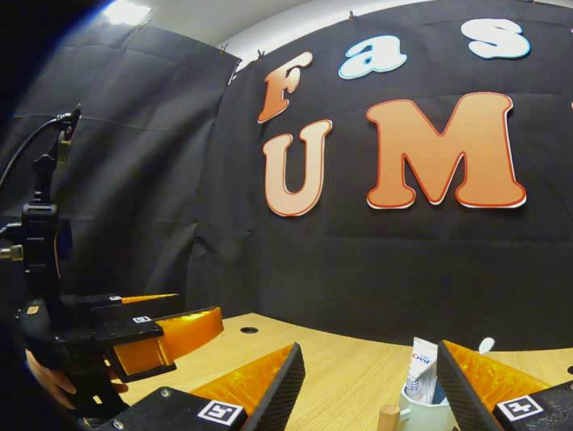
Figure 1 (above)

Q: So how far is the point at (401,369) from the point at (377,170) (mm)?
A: 518mm.
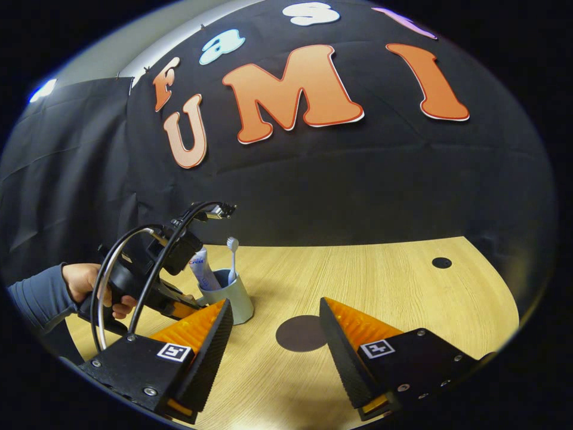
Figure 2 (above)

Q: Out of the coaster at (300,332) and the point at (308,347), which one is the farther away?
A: The coaster at (300,332).
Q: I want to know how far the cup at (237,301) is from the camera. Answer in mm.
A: 303mm.
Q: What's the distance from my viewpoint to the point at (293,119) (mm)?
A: 444mm.
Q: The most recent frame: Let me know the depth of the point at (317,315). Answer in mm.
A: 307mm.
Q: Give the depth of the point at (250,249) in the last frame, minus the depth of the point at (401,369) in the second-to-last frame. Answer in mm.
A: 263mm.
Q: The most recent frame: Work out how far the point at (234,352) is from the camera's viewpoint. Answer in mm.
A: 231mm.
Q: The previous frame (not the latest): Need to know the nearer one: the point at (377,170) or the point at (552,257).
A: The point at (552,257).
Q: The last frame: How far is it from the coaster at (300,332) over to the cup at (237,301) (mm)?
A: 129mm.
